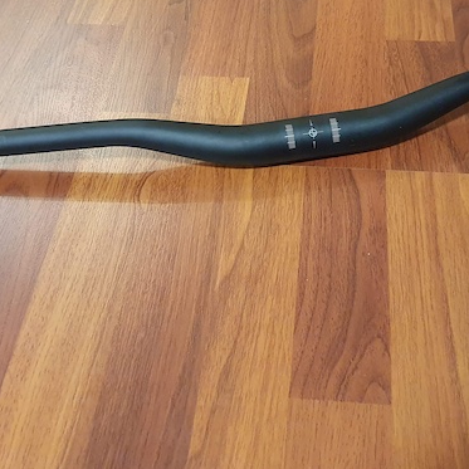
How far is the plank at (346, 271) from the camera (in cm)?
55.1
